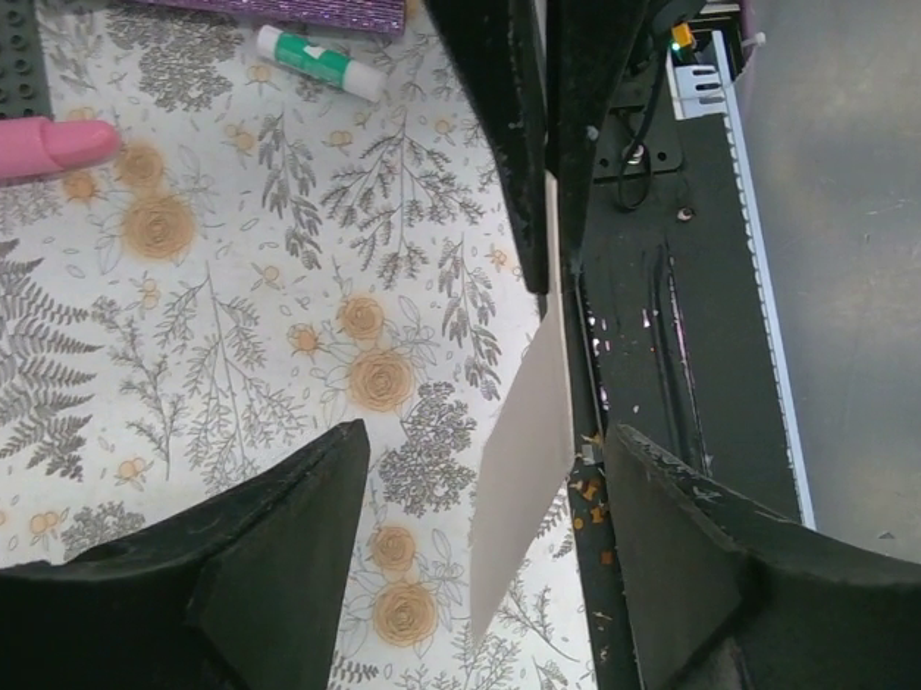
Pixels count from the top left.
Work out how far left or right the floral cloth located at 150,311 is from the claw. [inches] Just about 8.3in to the left.
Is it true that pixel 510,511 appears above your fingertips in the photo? No.
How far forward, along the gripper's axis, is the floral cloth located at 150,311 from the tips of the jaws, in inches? Approx. 7.7in.
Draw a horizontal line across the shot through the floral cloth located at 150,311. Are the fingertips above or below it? In the shot, the fingertips are below the floral cloth located at 150,311.
